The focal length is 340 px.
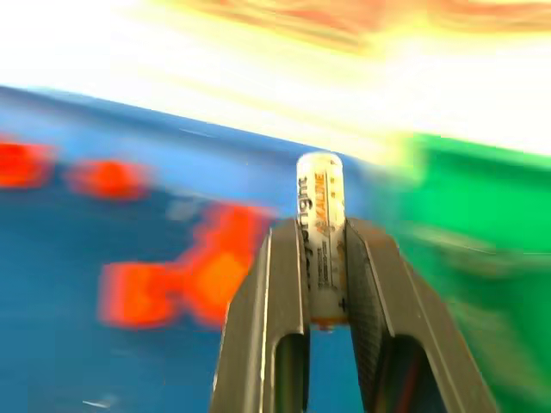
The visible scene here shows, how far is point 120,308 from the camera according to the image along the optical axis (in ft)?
0.577

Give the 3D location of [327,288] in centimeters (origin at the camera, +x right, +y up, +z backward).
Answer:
(1.4, -2.0, -8.2)

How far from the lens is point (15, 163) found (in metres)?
0.223

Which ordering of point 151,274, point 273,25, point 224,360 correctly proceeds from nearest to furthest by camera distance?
point 224,360 < point 151,274 < point 273,25

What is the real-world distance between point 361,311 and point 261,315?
2.2cm

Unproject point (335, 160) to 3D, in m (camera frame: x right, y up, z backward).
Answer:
(0.019, 0.013, -0.098)

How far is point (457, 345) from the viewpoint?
57mm

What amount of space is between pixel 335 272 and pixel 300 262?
0.055 ft

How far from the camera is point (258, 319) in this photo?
61 millimetres

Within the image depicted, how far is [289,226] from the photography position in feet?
0.273

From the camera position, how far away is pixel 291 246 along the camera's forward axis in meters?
0.075

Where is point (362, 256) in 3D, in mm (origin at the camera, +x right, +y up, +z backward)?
(20, -11, -73)

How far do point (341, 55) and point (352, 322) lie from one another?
0.293m

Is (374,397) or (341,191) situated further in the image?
(341,191)

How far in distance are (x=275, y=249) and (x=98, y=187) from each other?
0.184m

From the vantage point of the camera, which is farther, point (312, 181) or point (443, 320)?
point (312, 181)

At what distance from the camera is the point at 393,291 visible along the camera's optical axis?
63mm

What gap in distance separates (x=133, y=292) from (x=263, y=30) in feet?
0.863

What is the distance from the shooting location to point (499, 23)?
0.354 metres

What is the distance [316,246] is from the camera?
86mm

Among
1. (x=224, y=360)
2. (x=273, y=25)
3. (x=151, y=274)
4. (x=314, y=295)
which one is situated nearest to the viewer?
(x=224, y=360)
